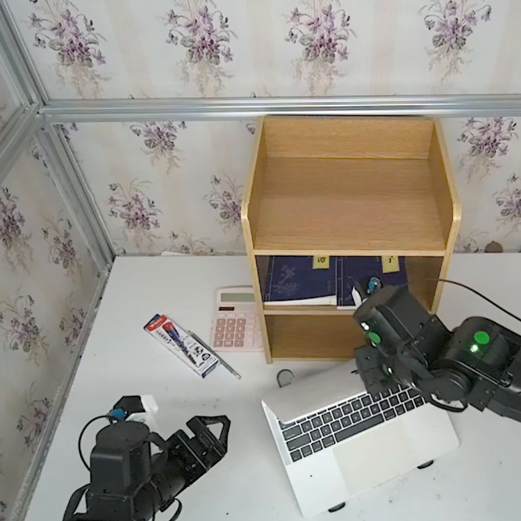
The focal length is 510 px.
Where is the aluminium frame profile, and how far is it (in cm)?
(39, 112), 94.1 cm
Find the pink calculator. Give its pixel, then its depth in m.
(236, 327), 1.067 m
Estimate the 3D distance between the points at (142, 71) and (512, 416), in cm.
87.8
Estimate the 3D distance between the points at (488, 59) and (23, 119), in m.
0.848
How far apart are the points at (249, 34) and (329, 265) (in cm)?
43.2
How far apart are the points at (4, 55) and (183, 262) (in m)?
0.537
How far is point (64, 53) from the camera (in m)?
0.902
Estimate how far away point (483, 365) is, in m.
0.483
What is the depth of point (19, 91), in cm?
90.9
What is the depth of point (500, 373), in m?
0.479
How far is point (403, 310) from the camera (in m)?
0.530
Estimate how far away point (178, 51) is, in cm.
91.0
